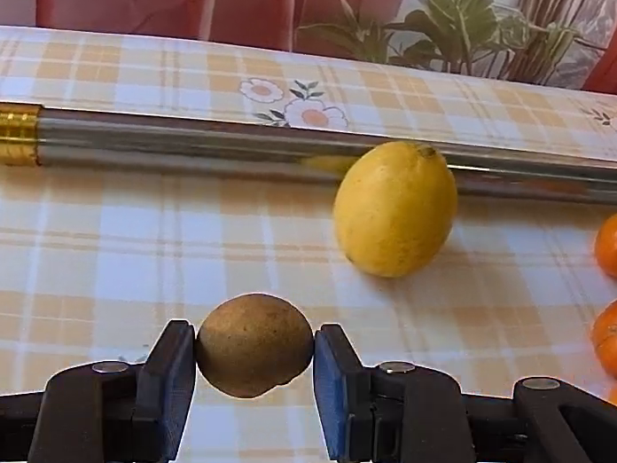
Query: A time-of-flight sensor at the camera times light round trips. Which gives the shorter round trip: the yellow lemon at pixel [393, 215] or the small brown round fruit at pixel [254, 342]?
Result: the small brown round fruit
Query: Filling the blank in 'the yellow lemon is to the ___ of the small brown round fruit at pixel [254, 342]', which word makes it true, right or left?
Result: right
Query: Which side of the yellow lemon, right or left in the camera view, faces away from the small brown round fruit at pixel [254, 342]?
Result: right
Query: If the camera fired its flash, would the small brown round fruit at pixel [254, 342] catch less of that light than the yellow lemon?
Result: no
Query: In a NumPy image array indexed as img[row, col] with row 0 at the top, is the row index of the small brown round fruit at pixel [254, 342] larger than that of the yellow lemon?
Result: yes
